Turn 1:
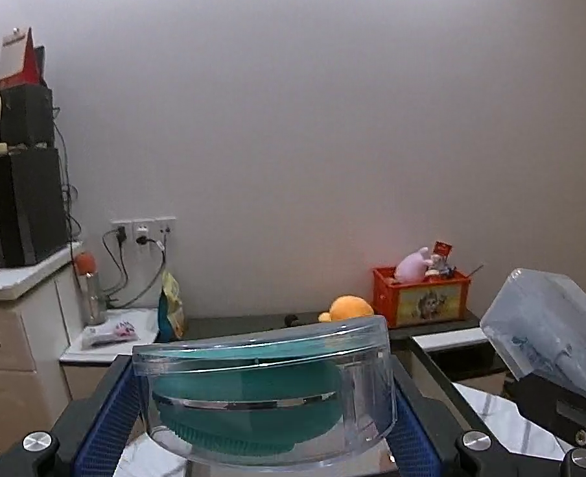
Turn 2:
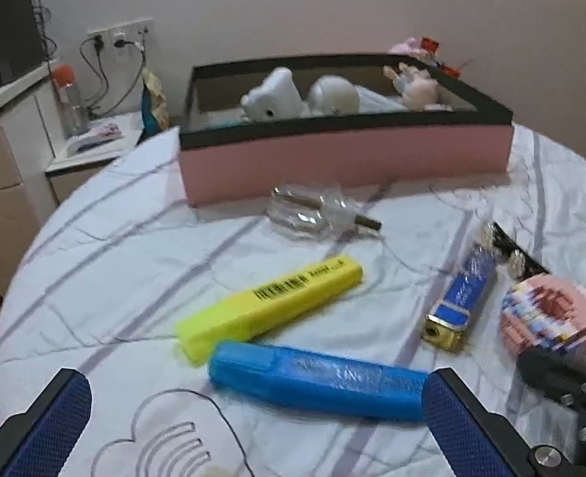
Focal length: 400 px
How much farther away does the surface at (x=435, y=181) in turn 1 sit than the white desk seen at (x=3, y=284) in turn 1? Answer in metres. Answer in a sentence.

Relative to the camera, the surface at (x=435, y=181) in turn 1 is deeper than the white desk seen at (x=3, y=284) in turn 1 by 0.61 metres.

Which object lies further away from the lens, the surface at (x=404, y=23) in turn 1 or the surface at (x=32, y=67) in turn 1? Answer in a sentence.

Of the surface at (x=404, y=23) in turn 1 and the surface at (x=32, y=67) in turn 1, the one farther from the camera is the surface at (x=404, y=23) in turn 1.

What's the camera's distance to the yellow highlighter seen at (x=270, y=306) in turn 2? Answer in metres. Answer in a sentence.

The yellow highlighter seen at (x=270, y=306) in turn 2 appears at a camera distance of 0.19 metres.

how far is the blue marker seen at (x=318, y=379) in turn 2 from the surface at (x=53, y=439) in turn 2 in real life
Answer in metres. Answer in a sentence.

Going straight from the surface at (x=53, y=439) in turn 2 to the blue marker seen at (x=318, y=379) in turn 2 covers 0.10 metres.

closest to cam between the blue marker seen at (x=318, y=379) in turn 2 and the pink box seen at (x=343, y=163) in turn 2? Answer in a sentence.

In the comparison between the blue marker seen at (x=318, y=379) in turn 2 and the pink box seen at (x=343, y=163) in turn 2, the closer to the camera is the blue marker.

